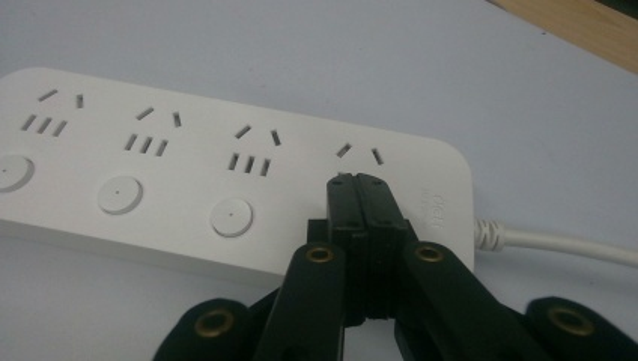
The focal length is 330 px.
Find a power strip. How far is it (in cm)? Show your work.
Location: (160, 176)
Opposite edges: (218, 275), (248, 106)
Size in pixels = sqrt((248 - 218)**2 + (275 - 106)**2) = 172 px
True size ~ 6.9 cm
Distance = focal length * true size / size in pixels = 330 * 6.9 / 172 = 13.2 cm
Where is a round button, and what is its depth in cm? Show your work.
Location: (121, 191)
Opposite edges: (98, 195), (142, 195)
Size in pixels = 142 - 98 = 44 px
True size ~ 1.5 cm
Distance = focal length * true size / size in pixels = 330 * 1.5 / 44 = 11.2 cm
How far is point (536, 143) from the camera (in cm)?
17.9
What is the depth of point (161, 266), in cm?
13.5
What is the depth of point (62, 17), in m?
0.20
